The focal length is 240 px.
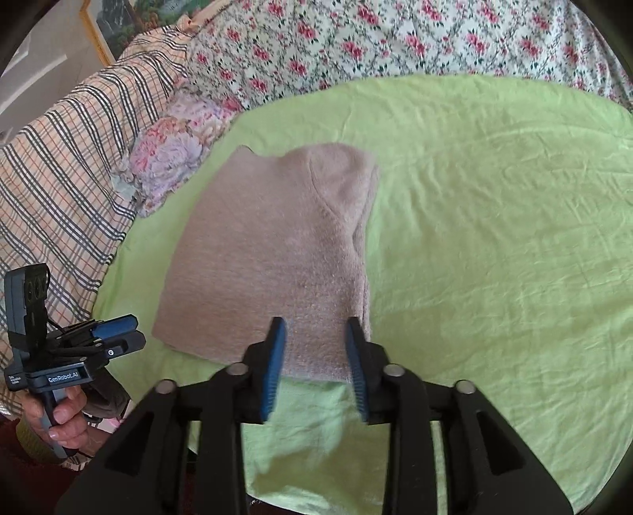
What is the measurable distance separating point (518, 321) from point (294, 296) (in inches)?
6.76

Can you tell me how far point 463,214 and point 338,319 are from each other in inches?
6.54

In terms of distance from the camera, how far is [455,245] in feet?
0.642

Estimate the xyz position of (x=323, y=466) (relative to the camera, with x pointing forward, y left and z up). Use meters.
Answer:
(0.137, -0.007, -0.145)

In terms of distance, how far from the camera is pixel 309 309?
18.0 cm

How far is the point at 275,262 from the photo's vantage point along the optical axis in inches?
7.87

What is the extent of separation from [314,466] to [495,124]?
1.614 ft

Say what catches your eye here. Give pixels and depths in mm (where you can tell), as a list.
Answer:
- crumpled floral cloth (173, 146): 541 mm
- plaid blanket (59, 190)

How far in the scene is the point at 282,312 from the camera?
184 mm

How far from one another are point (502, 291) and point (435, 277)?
0.197ft

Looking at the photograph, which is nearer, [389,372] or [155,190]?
[389,372]

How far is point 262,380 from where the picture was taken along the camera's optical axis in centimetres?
7.6

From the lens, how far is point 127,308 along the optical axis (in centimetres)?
29.5

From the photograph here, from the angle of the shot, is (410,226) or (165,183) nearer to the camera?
(410,226)

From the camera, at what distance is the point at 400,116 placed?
36.0 cm

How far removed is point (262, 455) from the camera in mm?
155

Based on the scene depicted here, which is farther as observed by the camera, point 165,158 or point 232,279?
point 165,158

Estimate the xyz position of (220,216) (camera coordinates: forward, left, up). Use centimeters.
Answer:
(24.1, 9.8, 5.3)
